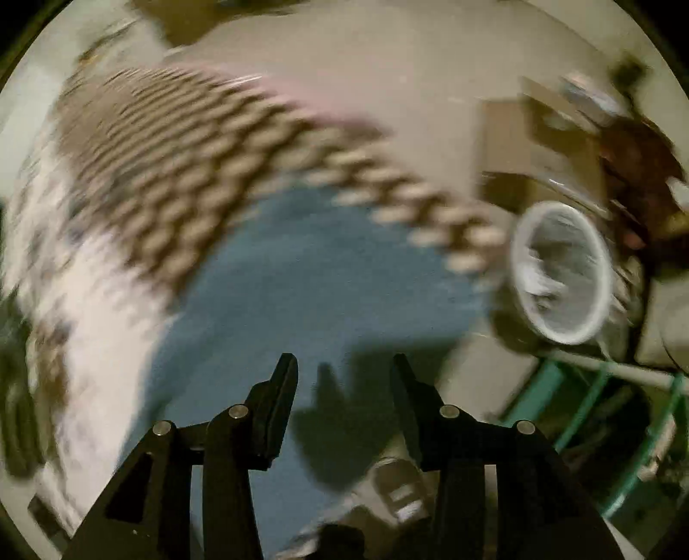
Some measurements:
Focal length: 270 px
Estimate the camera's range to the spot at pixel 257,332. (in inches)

7.1 in, roughly.

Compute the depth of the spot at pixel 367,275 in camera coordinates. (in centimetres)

It's roughly 17.7 cm from the lens.

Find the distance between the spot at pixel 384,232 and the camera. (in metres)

Its depth is about 0.181 m.

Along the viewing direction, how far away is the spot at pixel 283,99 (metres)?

Somewhere near 0.190 m.

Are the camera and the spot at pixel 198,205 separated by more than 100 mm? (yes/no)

yes

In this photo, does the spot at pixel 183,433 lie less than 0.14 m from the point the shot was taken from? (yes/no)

yes

